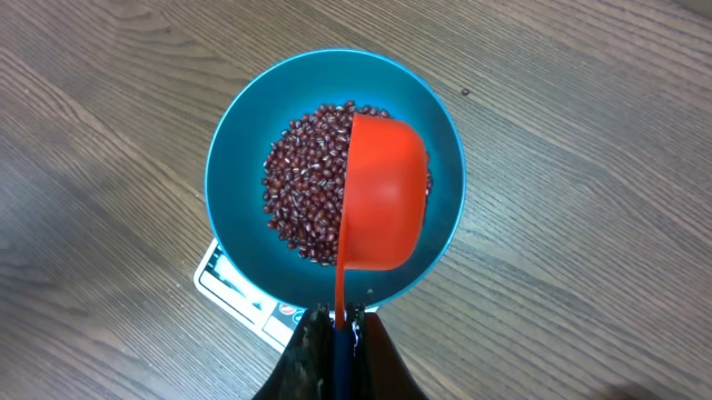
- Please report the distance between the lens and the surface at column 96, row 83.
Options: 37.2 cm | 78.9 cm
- 37.2 cm
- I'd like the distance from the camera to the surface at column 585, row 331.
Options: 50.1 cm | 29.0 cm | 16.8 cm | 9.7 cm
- 29.0 cm
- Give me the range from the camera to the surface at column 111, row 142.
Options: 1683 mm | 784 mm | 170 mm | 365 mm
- 365 mm
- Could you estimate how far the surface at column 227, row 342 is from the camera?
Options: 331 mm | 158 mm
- 331 mm
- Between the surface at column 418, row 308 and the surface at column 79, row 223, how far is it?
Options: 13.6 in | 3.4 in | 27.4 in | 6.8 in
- 13.6 in
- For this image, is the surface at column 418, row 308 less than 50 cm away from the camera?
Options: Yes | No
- Yes
